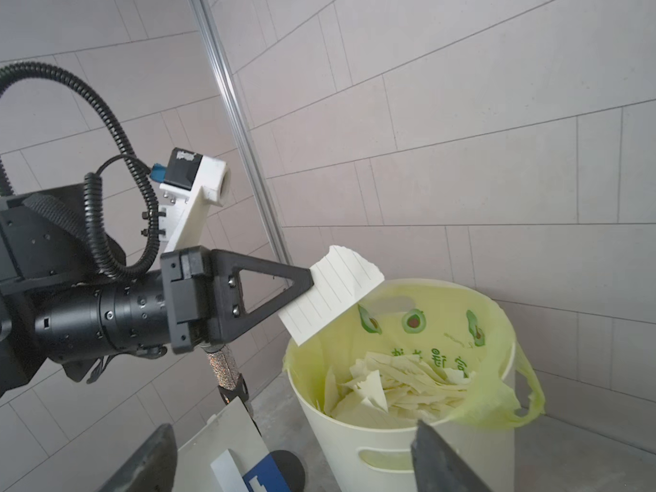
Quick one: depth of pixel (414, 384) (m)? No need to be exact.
0.48 metres
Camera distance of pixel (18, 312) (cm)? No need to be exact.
21 centimetres
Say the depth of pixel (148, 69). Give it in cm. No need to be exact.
66 centimetres
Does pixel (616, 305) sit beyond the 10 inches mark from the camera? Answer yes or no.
Yes
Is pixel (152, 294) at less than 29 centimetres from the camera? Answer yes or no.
Yes
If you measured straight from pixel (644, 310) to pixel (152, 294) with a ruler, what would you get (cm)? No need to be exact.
58 centimetres
